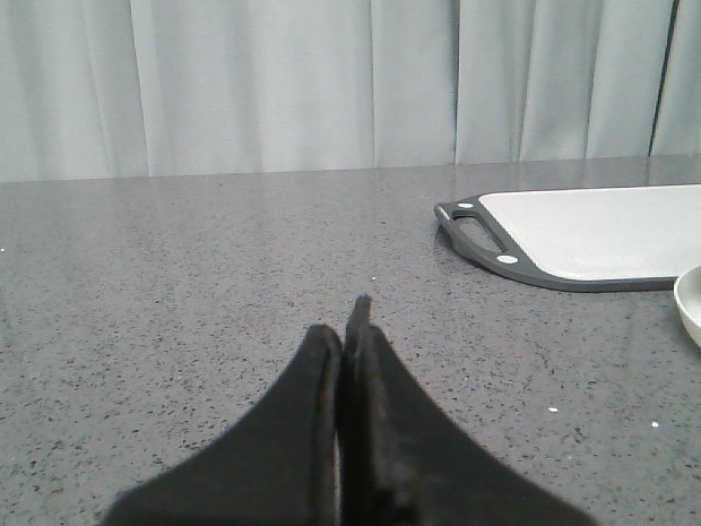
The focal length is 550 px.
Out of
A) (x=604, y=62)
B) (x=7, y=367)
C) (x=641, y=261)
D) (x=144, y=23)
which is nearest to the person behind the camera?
(x=7, y=367)

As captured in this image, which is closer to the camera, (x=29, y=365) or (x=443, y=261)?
(x=29, y=365)

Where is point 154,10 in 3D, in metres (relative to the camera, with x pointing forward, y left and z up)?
(0.684, 0.245, 0.315)

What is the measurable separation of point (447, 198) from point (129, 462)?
0.459 meters

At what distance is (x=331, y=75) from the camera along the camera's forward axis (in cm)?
72.9

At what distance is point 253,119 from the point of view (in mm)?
752

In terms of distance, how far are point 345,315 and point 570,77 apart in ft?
1.880

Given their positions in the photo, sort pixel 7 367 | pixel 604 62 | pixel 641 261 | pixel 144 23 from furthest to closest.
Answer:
pixel 604 62 > pixel 144 23 > pixel 641 261 > pixel 7 367

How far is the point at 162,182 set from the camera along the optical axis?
750mm

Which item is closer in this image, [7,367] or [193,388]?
[193,388]

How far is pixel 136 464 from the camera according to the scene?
0.248 metres

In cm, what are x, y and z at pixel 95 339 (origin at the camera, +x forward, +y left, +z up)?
(35.4, 16.0, -4.8)

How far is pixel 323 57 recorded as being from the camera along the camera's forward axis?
0.719 metres

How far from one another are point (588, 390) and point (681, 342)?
0.269 ft

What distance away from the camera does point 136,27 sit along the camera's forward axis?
692mm

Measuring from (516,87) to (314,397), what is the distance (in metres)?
0.750

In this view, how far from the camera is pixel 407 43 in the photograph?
28.30 inches

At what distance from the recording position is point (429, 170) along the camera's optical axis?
76.4cm

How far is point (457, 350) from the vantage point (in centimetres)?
32.4

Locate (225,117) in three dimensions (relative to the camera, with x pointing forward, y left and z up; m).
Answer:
(0.749, 0.170, 0.199)

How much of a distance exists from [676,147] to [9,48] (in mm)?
912

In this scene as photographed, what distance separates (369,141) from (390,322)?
462 millimetres

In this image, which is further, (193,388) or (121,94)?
(121,94)
